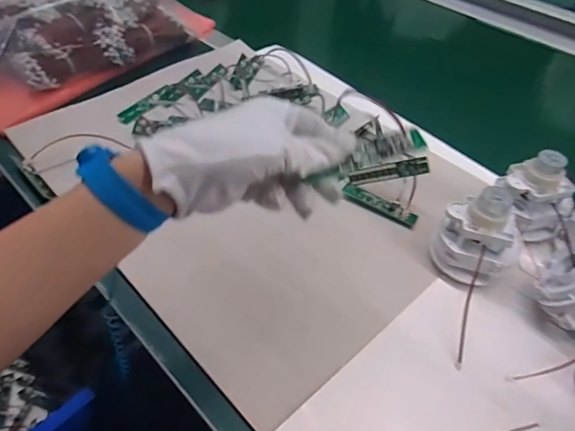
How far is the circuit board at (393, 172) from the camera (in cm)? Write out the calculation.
Endpoints: (347, 177), (429, 164)
True size ≈ 8.4 cm
Size in the image = √((429 - 347)² + (177 - 164)²) = 83 px
Focal length ≈ 410 px
Depth = focal length × true size / size in the image = 410 × 8.4 / 83 = 41.5 cm
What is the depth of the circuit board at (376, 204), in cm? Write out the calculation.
Endpoints: (344, 188), (416, 222)
True size ≈ 8.2 cm
Size in the image = √((416 - 344)² + (222 - 188)²) = 80 px
Depth = focal length × true size / size in the image = 410 × 8.2 / 80 = 42.0 cm
